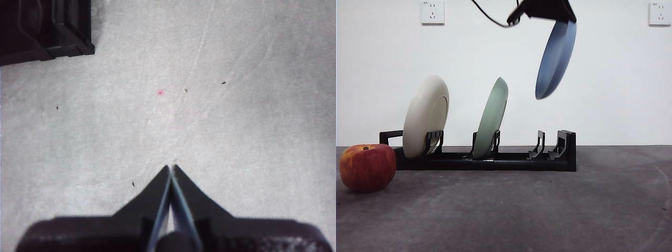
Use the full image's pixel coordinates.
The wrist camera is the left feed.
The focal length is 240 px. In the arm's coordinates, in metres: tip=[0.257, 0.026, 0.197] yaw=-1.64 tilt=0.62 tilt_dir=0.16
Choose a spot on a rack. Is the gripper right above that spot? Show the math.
Rack: at (42, 25)
Where the gripper would land: (193, 176)
Gap right in the image ≈ -0.231 m
Gap up in the image ≈ 0.228 m
Image right, in the arm's axes = (cos(yaw), sin(yaw)) = (cos(-1.64), sin(-1.64)) = (-0.069, -0.998)
Image up, in the arm's axes = (-sin(yaw), cos(yaw)) = (0.998, -0.069)
Move = gap right × image right + gap up × image up = -0.231 × (-0.069, -0.998) + 0.228 × (0.998, -0.069) = (0.243, 0.215) m
Target = tip + move = (0.257, 0.026) + (0.243, 0.215) = (0.500, 0.241) m
Distance to move = √(0.243² + 0.215²) = 0.324 m
Lined up (within 0.02 m)? 0.324 ≥ 0.02, so no
